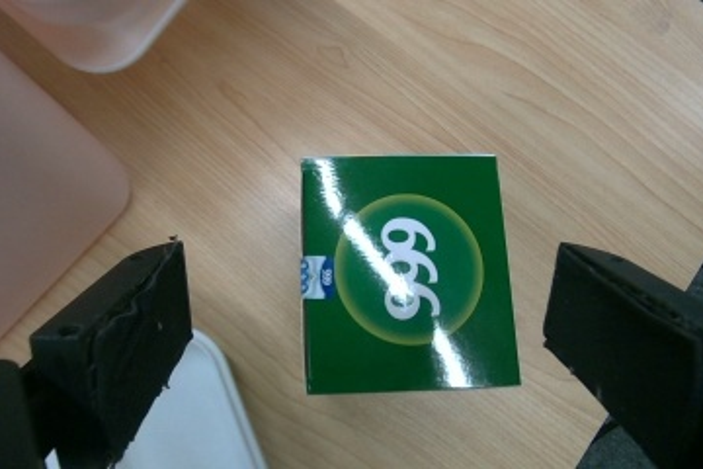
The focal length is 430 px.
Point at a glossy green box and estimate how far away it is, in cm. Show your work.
Pixel: (405, 276)
Endpoints: (402, 158), (412, 390)
Size in the image = sqrt((412 - 402)^2 + (390 - 158)^2) = 232 px
Actual size ≈ 8.5 cm
Depth = focal length * actual size / size in the image = 430 * 8.5 / 232 = 15.8 cm
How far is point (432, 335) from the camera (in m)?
0.150
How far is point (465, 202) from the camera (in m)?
0.160
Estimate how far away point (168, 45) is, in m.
0.248
